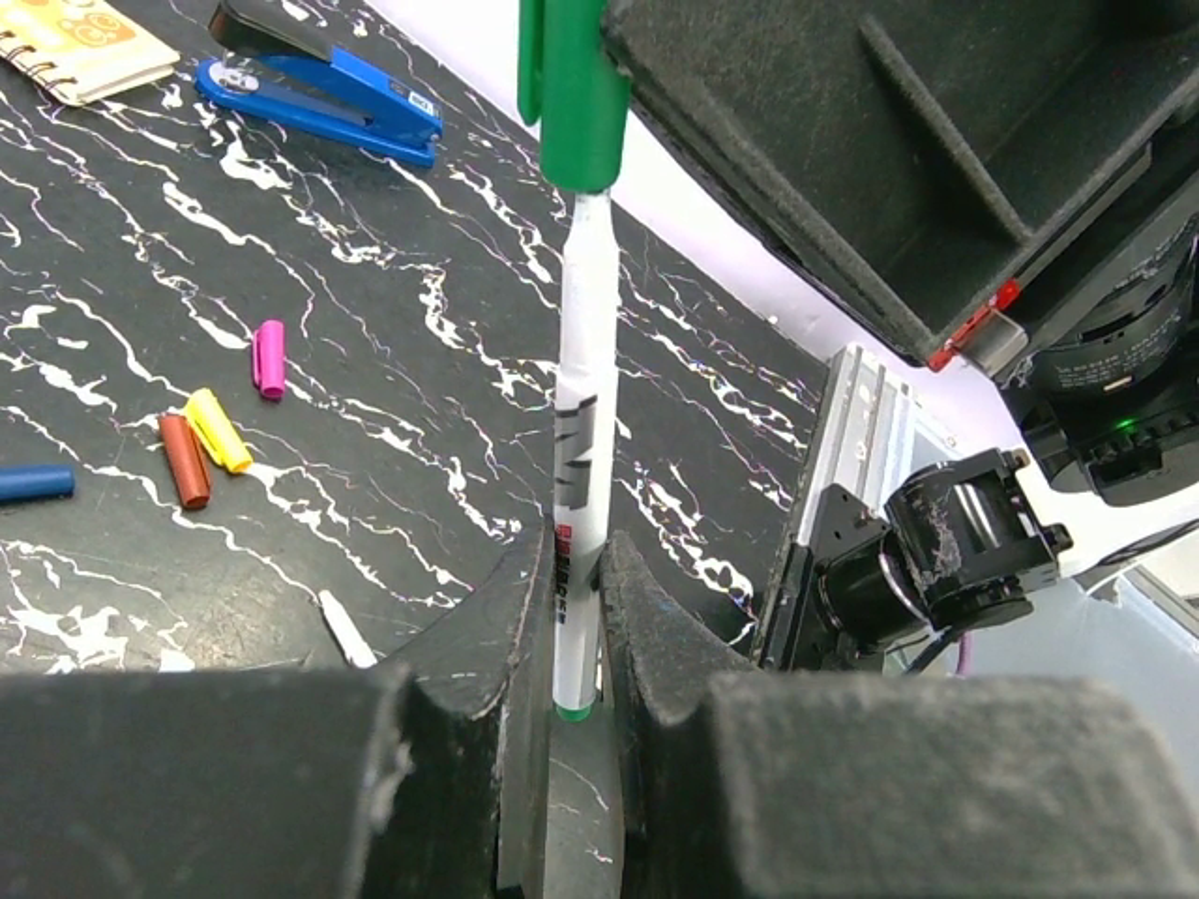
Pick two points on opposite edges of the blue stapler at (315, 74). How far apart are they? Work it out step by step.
Actual span ≈ 13.4 cm
Endpoints: (224, 47), (439, 113)
Span in pixels = √((439 - 224)² + (113 - 47)²) = 225 px
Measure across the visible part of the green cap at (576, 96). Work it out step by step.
Actual span ≈ 1.4 cm
Endpoints: (518, 96), (628, 96)
Span in pixels = 628 - 518 = 110 px
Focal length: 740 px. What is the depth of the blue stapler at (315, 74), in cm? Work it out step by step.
Depth = focal length × actual span / span in pixels = 740 × 13.4 / 225 = 44.1 cm
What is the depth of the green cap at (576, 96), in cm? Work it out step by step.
Depth = focal length × actual span / span in pixels = 740 × 1.4 / 110 = 9.4 cm
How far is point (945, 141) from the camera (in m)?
0.105
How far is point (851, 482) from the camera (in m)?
0.578
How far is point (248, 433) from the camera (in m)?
0.350
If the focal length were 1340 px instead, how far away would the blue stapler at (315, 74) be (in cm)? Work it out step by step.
Depth = focal length × actual span / span in pixels = 1340 × 13.4 / 225 = 79.8 cm
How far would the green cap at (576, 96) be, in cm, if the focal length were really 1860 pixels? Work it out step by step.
Depth = focal length × actual span / span in pixels = 1860 × 1.4 / 110 = 23.7 cm
